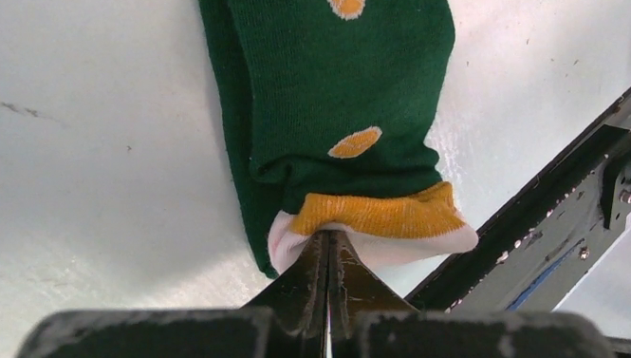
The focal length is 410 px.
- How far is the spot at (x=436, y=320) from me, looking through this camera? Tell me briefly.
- Somewhere near 3.2 centimeters.
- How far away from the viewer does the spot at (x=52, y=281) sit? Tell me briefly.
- Approximately 11.7 centimeters.
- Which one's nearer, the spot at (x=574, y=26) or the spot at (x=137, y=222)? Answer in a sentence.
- The nearer one is the spot at (x=137, y=222).
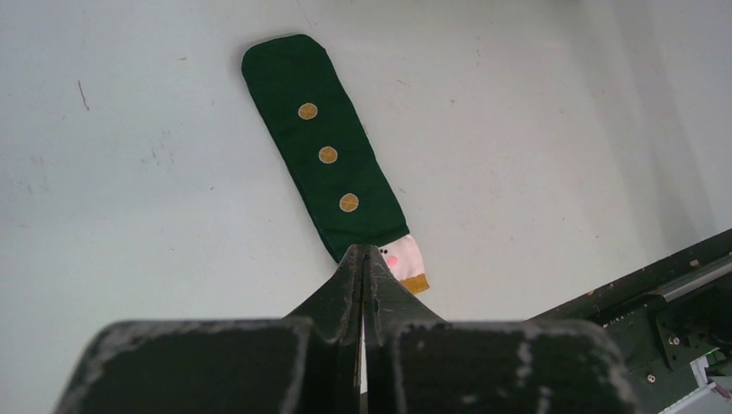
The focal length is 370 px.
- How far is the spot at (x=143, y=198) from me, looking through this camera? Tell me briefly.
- Somewhere near 30.4 centimeters.
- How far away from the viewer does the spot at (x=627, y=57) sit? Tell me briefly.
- Approximately 47.7 centimeters.
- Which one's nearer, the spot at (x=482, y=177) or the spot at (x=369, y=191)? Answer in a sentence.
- The nearer one is the spot at (x=369, y=191).
